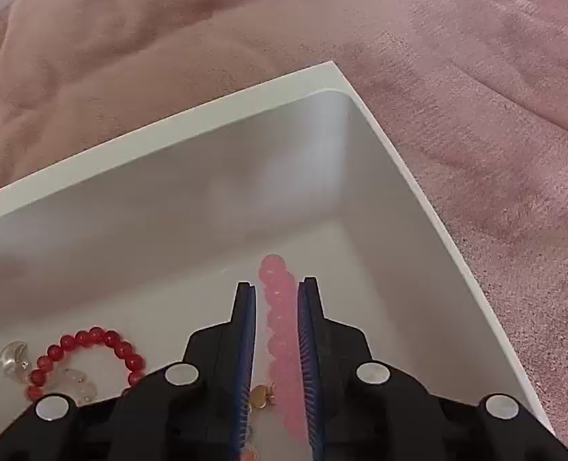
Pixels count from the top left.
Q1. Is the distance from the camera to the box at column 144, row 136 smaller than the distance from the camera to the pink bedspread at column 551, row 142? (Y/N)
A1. Y.

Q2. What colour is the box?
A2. White

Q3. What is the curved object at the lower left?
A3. It is a red beaded bracelet.

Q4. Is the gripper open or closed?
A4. The gripper is open, with a gap between its two fingers.

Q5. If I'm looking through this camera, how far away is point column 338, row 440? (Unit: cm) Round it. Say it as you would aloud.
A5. Seven centimetres.

